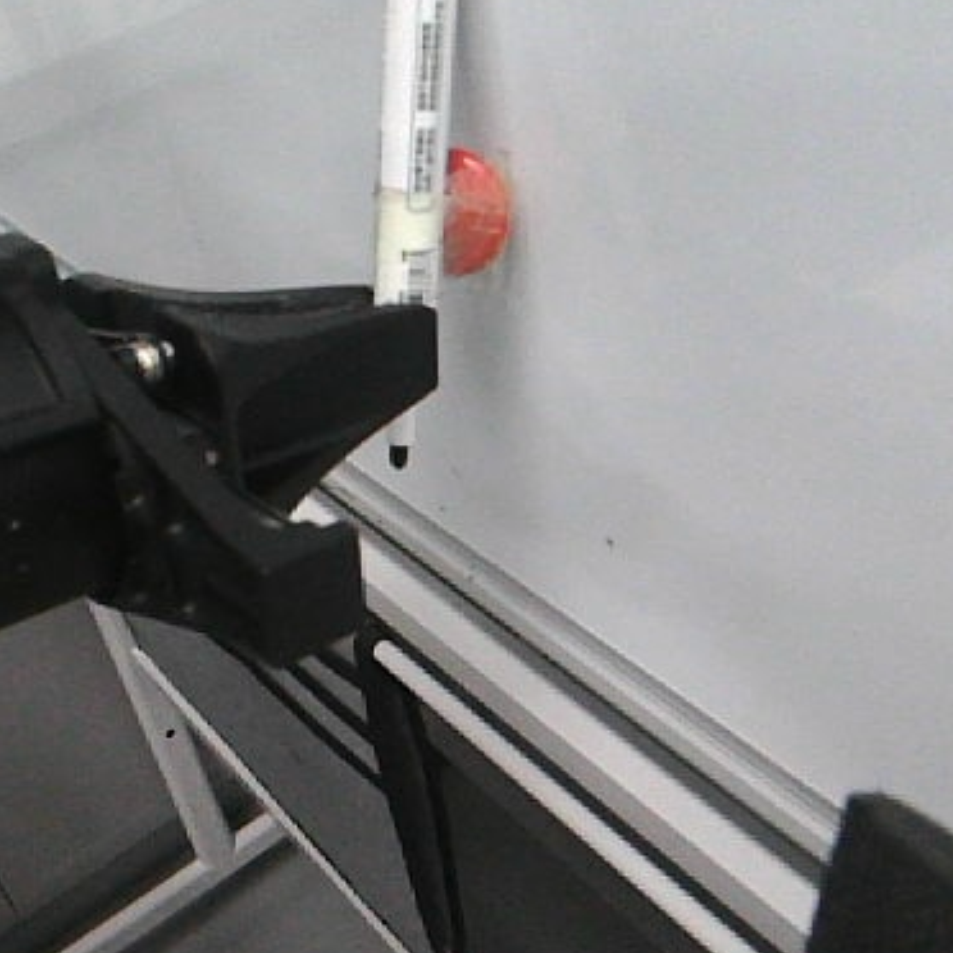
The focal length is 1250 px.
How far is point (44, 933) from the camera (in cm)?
129.2
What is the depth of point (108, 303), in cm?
25.7
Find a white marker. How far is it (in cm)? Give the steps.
Pixel: (426, 88)
Endpoints: (382, 134), (446, 137)
Size in the image = sqrt((446 - 382)^2 + (137 - 134)^2) = 64 px
Physical size: about 1.4 cm
Depth = focal length * physical size / size in the image = 1250 * 1.4 / 64 = 27.3 cm
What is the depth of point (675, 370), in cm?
28.2
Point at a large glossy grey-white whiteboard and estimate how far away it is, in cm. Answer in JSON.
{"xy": [808, 408], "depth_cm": 25.4}
